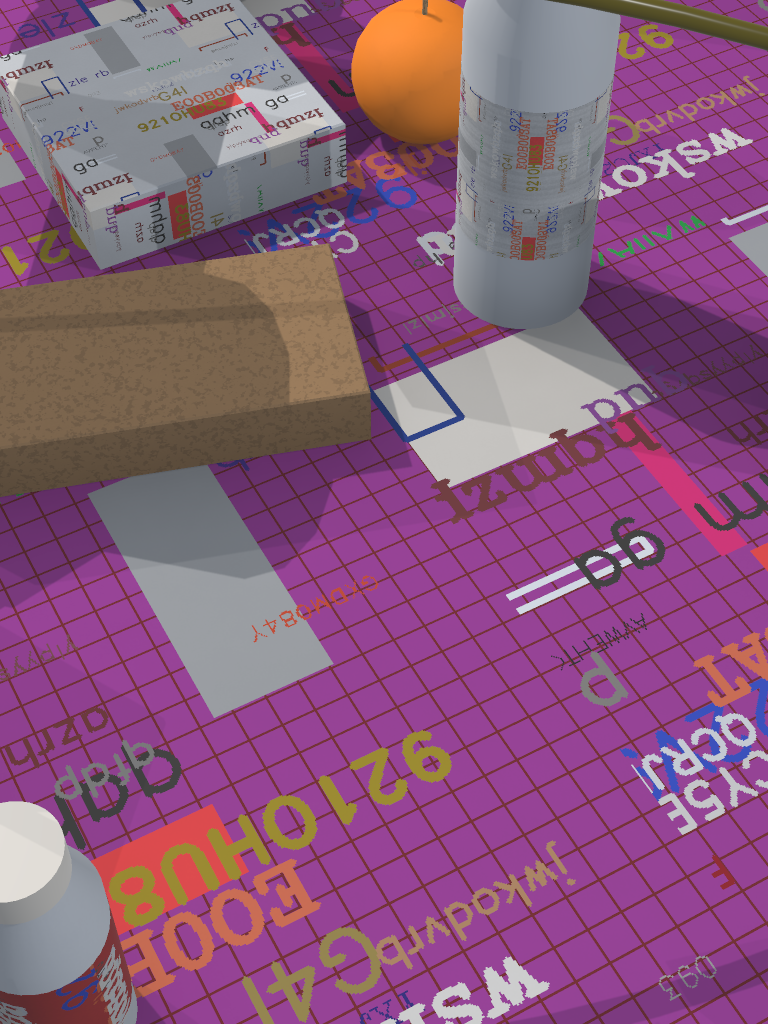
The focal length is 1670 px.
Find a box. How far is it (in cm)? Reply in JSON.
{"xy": [169, 126], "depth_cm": 75.8}
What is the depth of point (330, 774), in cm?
58.5
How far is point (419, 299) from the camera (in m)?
0.737
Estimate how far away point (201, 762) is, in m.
0.589
